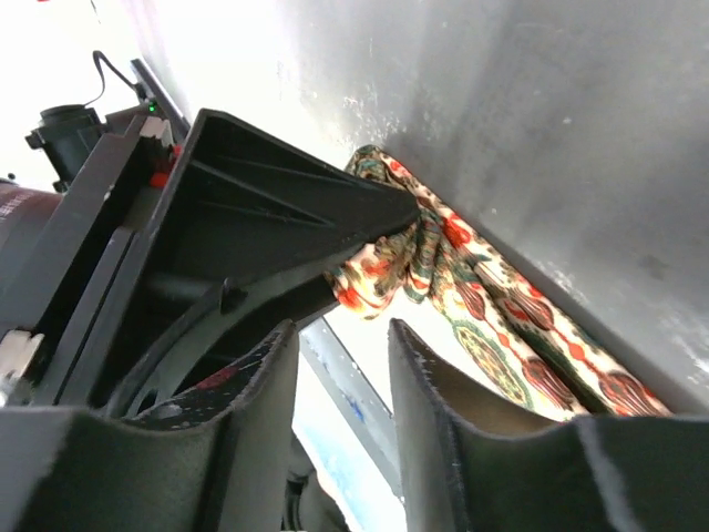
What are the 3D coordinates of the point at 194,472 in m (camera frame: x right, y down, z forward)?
(-0.019, 0.024, 0.050)

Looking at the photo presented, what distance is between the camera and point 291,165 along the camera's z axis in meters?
0.150

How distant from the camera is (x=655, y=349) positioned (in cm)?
10.9

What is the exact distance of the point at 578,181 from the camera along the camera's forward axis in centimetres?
10.6

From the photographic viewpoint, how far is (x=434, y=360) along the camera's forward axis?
0.105 meters

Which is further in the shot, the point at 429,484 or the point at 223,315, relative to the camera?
the point at 223,315

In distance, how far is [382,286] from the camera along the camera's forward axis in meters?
0.159

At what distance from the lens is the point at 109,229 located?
0.119 meters

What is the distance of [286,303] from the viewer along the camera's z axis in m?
0.167

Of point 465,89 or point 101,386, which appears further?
point 465,89

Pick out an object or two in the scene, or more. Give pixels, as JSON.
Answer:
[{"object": "tie", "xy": [499, 321]}]

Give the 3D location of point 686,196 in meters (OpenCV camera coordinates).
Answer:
(0.068, -0.015, 0.087)

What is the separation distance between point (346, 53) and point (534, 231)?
9.9 cm

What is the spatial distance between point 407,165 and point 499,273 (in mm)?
54

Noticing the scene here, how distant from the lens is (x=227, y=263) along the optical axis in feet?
0.403

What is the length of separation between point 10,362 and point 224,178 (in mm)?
71

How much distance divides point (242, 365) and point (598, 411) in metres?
0.105

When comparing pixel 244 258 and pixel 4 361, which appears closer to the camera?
pixel 4 361
